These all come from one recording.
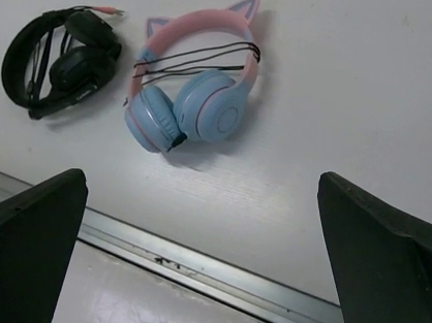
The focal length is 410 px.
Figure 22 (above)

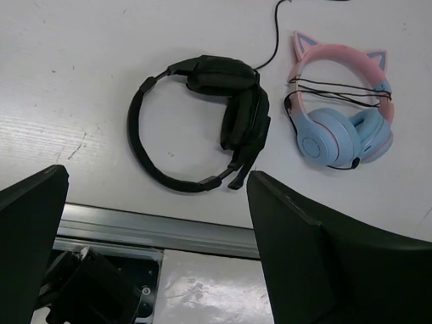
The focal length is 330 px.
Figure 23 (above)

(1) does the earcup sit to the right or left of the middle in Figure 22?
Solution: Left.
